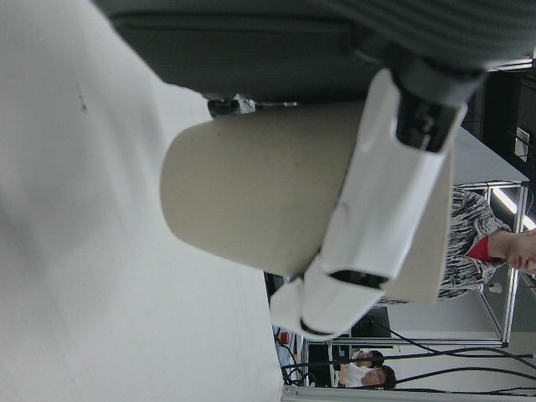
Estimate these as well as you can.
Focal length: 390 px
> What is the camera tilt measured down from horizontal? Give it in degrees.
~13 degrees.
